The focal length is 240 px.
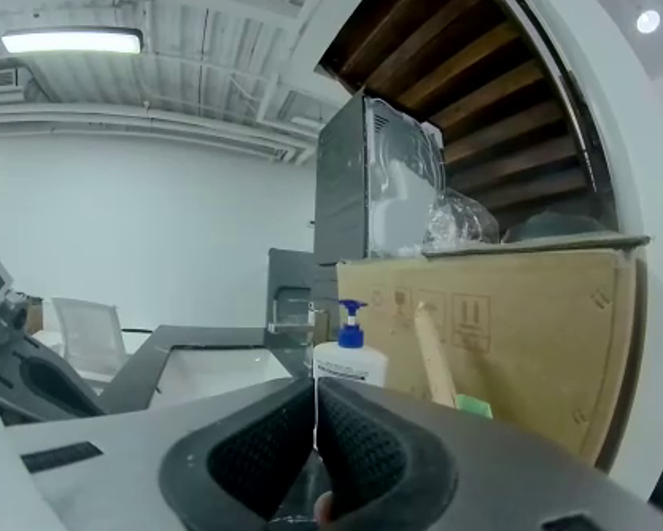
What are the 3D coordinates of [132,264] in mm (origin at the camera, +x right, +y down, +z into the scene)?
(-1989, -3, 1970)

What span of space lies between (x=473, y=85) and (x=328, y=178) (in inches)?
46.24

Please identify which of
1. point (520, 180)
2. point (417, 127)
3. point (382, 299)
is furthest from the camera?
point (520, 180)

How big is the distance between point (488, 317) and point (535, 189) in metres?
1.841

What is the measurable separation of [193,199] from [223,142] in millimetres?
718

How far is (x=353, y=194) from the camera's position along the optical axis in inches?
40.34

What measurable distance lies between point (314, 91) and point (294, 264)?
5.639ft

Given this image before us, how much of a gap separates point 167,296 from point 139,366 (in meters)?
2.105

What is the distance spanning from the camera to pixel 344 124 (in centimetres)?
111.6

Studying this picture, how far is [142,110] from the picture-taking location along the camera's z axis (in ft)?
5.309

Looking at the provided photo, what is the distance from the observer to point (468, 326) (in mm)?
276

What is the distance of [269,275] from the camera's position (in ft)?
8.154

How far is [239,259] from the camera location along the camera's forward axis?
248.6cm

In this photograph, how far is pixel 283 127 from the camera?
2.134 metres

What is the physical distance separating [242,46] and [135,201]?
70.85 inches

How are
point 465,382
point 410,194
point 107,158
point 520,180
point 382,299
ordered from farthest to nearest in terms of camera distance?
point 107,158 → point 520,180 → point 410,194 → point 382,299 → point 465,382

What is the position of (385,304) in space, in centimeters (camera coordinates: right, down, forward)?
(9.5, 6.8, 41.3)

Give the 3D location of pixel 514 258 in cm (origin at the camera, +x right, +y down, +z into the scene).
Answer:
(19.4, -0.7, 22.3)

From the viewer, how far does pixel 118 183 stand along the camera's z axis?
1895mm

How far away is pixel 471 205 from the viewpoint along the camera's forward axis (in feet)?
1.489

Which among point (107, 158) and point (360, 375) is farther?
point (107, 158)

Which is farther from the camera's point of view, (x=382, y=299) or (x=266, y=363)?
(x=266, y=363)

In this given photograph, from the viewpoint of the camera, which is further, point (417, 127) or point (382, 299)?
point (417, 127)
